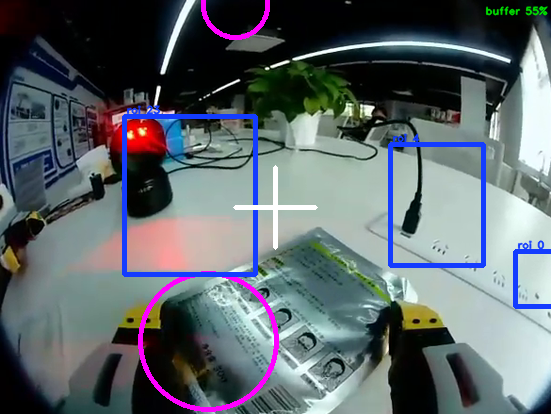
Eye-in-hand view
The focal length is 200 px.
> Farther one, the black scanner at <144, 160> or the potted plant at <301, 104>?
Of the two, the black scanner at <144, 160> and the potted plant at <301, 104>, the farther is the potted plant.
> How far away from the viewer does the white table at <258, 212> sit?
Looking through the camera, the white table at <258, 212> is about 0.240 meters away.
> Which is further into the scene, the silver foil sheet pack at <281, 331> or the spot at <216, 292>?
Of the silver foil sheet pack at <281, 331> and the spot at <216, 292>, the camera is farther from the spot at <216, 292>.
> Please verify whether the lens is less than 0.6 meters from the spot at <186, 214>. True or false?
true
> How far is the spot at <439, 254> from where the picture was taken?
The camera sees the spot at <439, 254> at a depth of 0.143 meters.
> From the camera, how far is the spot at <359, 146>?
From where the picture was taken, the spot at <359, 146> is about 0.681 meters away.
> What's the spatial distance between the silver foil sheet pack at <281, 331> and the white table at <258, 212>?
The real-world distance between the silver foil sheet pack at <281, 331> and the white table at <258, 212> is approximately 0.156 meters.
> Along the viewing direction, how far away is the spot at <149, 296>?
From the look of it, the spot at <149, 296> is 0.123 meters from the camera.
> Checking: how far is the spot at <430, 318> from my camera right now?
In this image, the depth of the spot at <430, 318> is roughly 0.062 meters.
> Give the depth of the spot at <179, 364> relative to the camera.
The spot at <179, 364> is at a depth of 0.071 meters.
